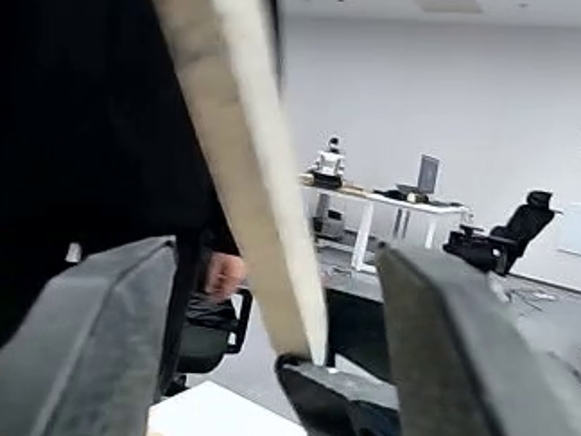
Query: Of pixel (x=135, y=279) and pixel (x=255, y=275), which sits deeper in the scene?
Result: Pixel (x=255, y=275).
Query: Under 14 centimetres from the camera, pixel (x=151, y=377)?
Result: Yes.
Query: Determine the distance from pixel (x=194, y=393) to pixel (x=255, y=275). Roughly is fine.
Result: 62 centimetres.
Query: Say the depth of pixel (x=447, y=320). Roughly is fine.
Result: 7 centimetres.
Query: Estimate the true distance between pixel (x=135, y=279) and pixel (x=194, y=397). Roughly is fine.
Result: 70 centimetres.
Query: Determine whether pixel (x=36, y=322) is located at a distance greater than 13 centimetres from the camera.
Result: No.
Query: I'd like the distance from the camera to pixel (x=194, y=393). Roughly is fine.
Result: 74 centimetres.
